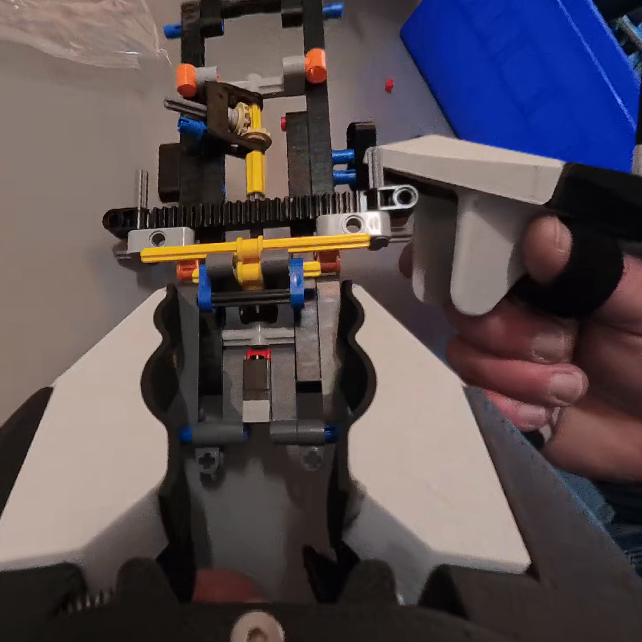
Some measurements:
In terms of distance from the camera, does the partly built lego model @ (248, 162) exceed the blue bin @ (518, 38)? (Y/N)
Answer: N
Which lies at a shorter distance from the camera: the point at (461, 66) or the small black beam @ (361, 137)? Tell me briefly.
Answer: The small black beam @ (361, 137) sits closer.
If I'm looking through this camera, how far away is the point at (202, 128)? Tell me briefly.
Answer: I'd estimate 141 millimeters.
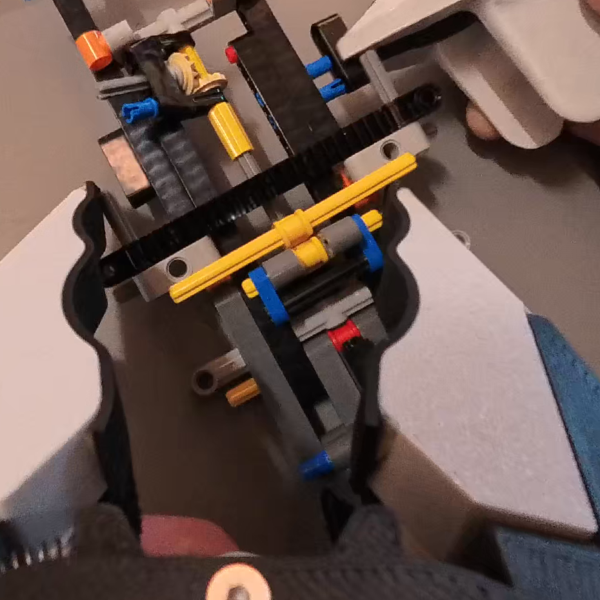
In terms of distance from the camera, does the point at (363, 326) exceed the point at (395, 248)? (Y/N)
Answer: Y
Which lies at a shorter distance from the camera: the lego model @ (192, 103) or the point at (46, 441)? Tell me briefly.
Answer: The point at (46, 441) sits closer.
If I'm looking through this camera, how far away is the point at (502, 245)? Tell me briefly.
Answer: I'd estimate 192 millimeters.
